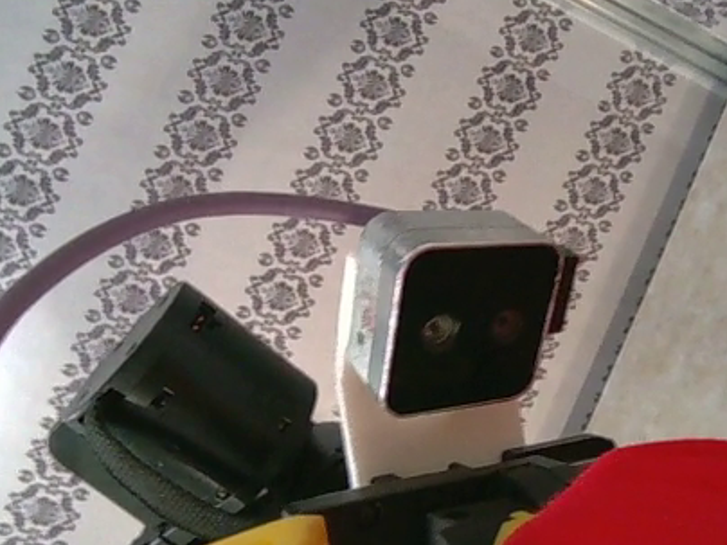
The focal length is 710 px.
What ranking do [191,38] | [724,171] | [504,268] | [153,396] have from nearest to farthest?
[504,268], [153,396], [724,171], [191,38]

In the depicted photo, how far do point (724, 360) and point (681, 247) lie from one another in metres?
0.170

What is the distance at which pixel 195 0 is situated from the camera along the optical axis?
72.2cm

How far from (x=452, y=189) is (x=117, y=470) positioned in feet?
1.882

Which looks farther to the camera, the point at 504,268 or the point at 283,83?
the point at 283,83

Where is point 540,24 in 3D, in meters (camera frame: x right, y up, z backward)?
(0.190, 0.266, -0.745)

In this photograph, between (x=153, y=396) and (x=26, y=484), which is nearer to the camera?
(x=153, y=396)

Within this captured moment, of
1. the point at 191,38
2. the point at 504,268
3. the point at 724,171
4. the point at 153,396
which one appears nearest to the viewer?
the point at 504,268

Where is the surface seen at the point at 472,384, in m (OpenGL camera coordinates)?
(0.026, -0.027, -0.168)

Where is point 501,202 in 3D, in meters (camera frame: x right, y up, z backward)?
(0.150, 0.076, -0.761)

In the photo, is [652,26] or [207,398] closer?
[207,398]

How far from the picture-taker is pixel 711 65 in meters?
0.735

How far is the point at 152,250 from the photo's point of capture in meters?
0.742

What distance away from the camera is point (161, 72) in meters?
0.727

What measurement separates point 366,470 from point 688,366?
0.485 meters

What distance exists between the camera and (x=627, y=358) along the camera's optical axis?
67.9 centimetres

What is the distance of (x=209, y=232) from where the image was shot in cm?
74.5

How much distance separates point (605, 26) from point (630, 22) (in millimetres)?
27

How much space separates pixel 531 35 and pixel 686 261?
0.961ft

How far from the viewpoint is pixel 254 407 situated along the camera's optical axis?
227 mm

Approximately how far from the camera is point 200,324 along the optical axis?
22.6cm

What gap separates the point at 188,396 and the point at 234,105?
1.841ft

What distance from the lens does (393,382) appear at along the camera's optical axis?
0.160 m
